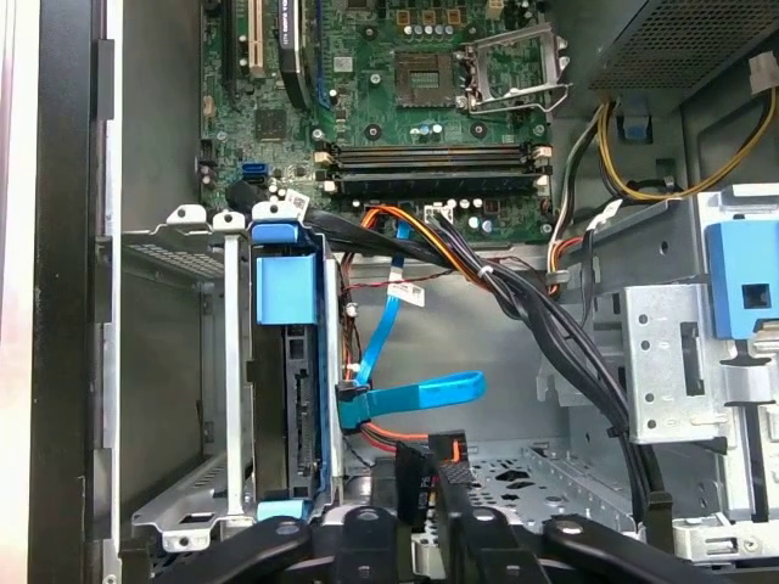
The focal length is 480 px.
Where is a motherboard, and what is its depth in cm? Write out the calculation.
Location: (353, 104)
Edge pixels: (202, 121), (547, 121)
Size in the image = 547 - 202 = 345 px
Physical size: about 24.5 cm
Depth = focal length * physical size / size in the image = 480 * 24.5 / 345 = 34.1 cm
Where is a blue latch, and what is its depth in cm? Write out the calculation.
Location: (458, 388)
Edge pixels: (340, 415), (484, 381)
Size in the image = sqrt((484 - 340)^2 + (415 - 381)^2) = 148 px
Physical size: about 6.3 cm
Depth = focal length * physical size / size in the image = 480 * 6.3 / 148 = 20.4 cm
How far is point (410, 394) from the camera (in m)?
0.218
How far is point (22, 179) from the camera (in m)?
0.171
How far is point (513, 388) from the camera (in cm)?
34.6
